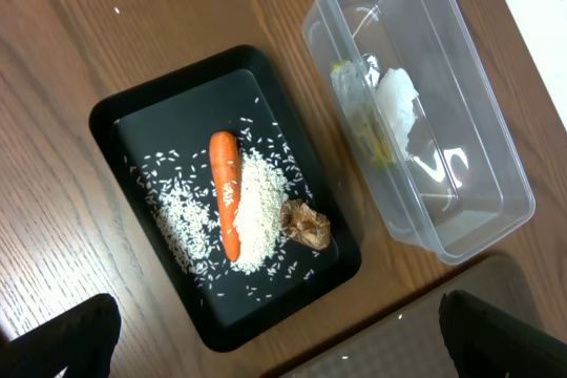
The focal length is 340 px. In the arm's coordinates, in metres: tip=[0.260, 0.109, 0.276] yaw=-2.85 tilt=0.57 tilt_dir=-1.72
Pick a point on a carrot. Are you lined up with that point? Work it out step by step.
Carrot: at (226, 162)
Going straight down, the gripper lands at: (209, 233)
Error right in the picture ≈ 0.014 m
Error up in the picture ≈ 0.075 m
Picture right, in the arm's axes = (cos(yaw), sin(yaw)) = (cos(-2.85), sin(-2.85)) = (-0.958, -0.287)
Picture up, in the arm's axes = (-sin(yaw), cos(yaw)) = (0.287, -0.958)
Move = error right × picture right + error up × picture up = 0.014 × (-0.958, -0.287) + 0.075 × (0.287, -0.958) = (0.008, -0.076) m
Target = tip + move = (0.260, 0.109) + (0.008, -0.076) = (0.268, 0.033) m
Distance to move = √(0.008² + (-0.076)²) = 0.076 m
Lined up (within 0.02 m)? 0.076 ≥ 0.02, so no
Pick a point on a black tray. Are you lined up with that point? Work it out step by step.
Black tray: at (163, 117)
Going straight down, the gripper lands at: (209, 233)
Error right in the picture ≈ -0.052 m
Error up in the picture ≈ 0.124 m
Picture right, in the arm's axes = (cos(yaw), sin(yaw)) = (cos(-2.85), sin(-2.85)) = (-0.958, -0.287)
Picture up, in the arm's axes = (-sin(yaw), cos(yaw)) = (0.287, -0.958)
Move = error right × picture right + error up × picture up = -0.052 × (-0.958, -0.287) + 0.124 × (0.287, -0.958) = (0.085, -0.104) m
Target = tip + move = (0.260, 0.109) + (0.085, -0.104) = (0.345, 0.005) m
Distance to move = √(0.085² + (-0.104)²) = 0.134 m
Lined up (within 0.02 m)? 0.134 ≥ 0.02, so no
